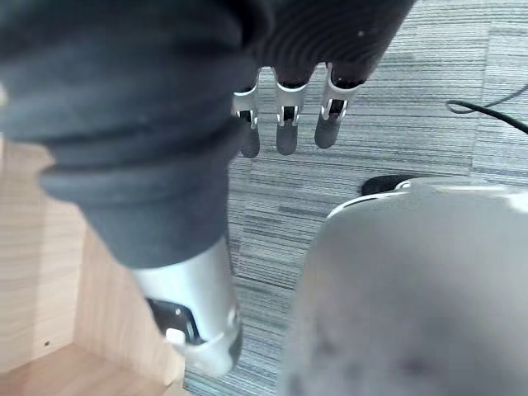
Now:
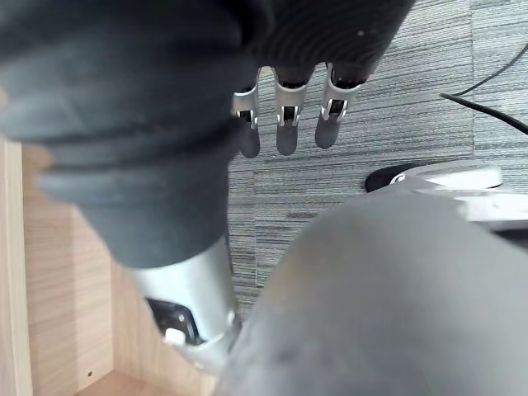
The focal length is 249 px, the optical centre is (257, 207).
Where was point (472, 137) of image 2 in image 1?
[471, 159]
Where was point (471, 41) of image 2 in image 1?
[484, 66]
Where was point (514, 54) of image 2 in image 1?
[522, 85]
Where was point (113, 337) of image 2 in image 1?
[77, 308]
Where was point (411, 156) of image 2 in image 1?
[410, 168]
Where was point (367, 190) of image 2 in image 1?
[363, 194]
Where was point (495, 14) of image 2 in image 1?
[511, 43]
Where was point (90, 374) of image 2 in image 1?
[47, 343]
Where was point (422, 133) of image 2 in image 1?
[424, 147]
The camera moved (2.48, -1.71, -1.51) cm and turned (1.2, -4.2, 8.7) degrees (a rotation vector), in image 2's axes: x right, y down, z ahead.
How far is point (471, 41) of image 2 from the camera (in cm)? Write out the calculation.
Match in image 1: (484, 66)
Lens distortion: small
Without the rotation = (484, 66) rotated by (-1.2, 4.2, -8.7) degrees = (491, 27)
Shift in x = 491 - 471 = 20 px
Pixels from centre = 491 - 257 = 234 px
Depth = (focal length · move right - pixels from centre · move ahead) / shift = (249 · 2.48 - 234 · (-1.51)) / 20 = (617.52 - (-353.34)) / 20 = 970.86 / 20 = 48.5 cm
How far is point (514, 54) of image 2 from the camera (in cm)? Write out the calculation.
Match in image 1: (522, 85)
Lens distortion: too large to triangulate
Depth by eye ≈ 45.4 cm
